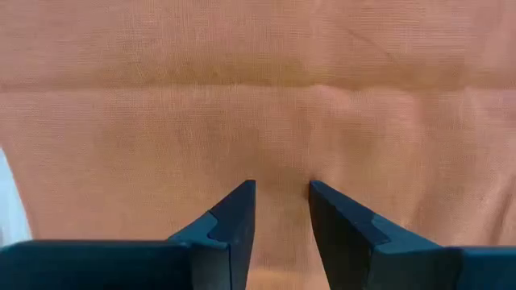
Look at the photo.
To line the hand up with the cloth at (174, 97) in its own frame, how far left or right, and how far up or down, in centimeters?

left: 4.4 centimeters, up: 3.9 centimeters

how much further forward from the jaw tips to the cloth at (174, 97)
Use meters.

0.008 meters

